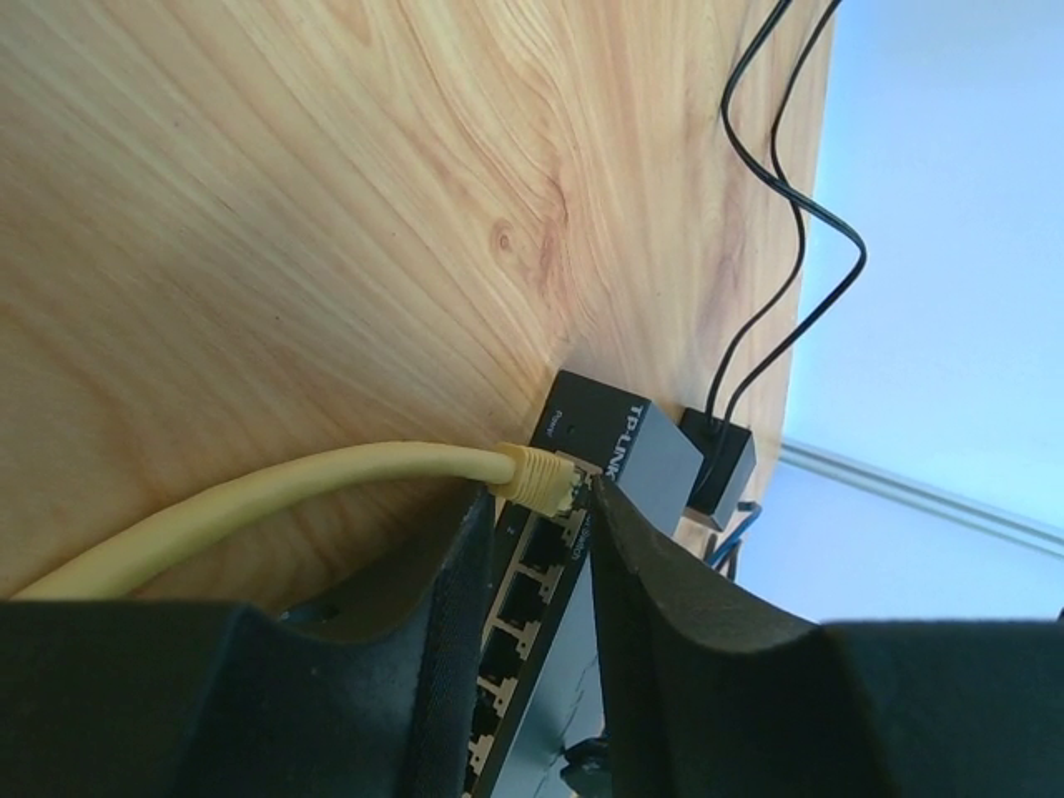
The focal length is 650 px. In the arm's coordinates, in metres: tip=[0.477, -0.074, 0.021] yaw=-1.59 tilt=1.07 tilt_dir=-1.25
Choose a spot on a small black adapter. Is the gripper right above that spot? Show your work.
Small black adapter: pixel (722, 481)
Where the gripper would land: (538, 492)
Error right in the image ≈ 0.139 m
Error up in the image ≈ -0.088 m
Image right, in the arm's axes = (cos(yaw), sin(yaw)) = (cos(-1.59), sin(-1.59)) = (-0.019, -1.000)
Image up, in the arm's axes = (-sin(yaw), cos(yaw)) = (1.000, -0.019)
Move = error right × image right + error up × image up = 0.139 × (-0.019, -1.000) + (-0.088) × (1.000, -0.019) = (-0.091, -0.137) m
Goal = tip + move = (0.477, -0.074) + (-0.091, -0.137) = (0.386, -0.211) m
Distance to move = √((-0.091)² + (-0.137)²) = 0.164 m
Lined up (within 0.02 m)? 0.164 ≥ 0.02, so no
